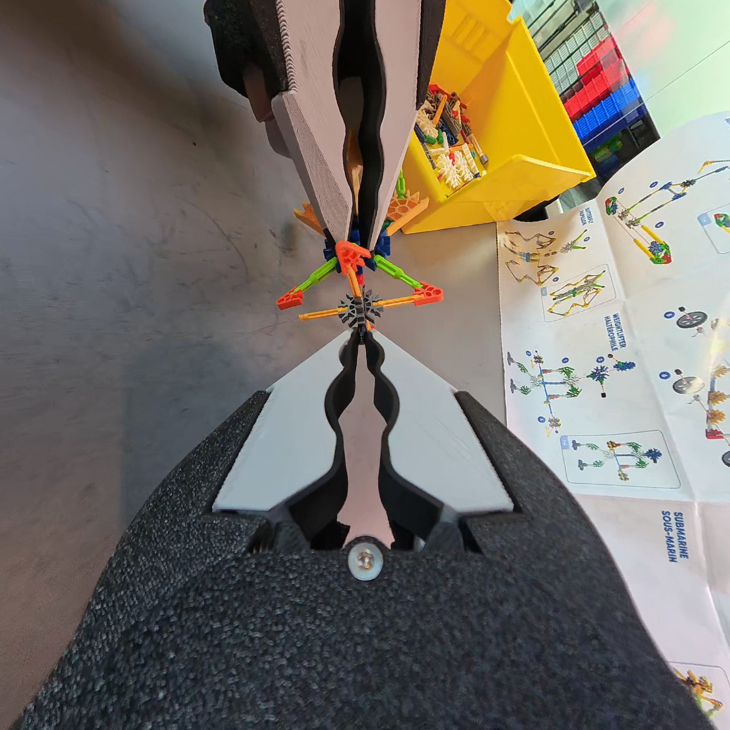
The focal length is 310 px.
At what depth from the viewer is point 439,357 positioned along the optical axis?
256mm

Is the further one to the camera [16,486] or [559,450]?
[559,450]

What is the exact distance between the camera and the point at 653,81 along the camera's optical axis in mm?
3031

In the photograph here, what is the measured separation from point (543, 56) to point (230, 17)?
609.1 centimetres

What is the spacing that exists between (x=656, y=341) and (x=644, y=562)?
0.184 m

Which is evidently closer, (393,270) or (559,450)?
(393,270)

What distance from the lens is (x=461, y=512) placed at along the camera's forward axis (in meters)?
0.063

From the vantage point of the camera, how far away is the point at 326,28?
4.27 inches

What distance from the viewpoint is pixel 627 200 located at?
34.8 centimetres

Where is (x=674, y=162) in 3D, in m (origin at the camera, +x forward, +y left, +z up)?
(0.320, -0.323, 0.212)

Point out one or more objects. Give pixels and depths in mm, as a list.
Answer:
- yellow bin [525,130]: 396 mm
- pale green wall [695,51]: 2803 mm

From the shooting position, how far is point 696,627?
221mm

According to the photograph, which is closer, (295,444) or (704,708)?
(295,444)

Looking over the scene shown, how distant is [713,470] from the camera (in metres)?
0.229

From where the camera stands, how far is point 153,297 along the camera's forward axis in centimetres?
13.9

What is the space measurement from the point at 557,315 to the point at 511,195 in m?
0.152

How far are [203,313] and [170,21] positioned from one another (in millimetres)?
191

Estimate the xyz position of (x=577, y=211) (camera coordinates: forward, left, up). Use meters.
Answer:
(0.414, -0.287, 0.208)
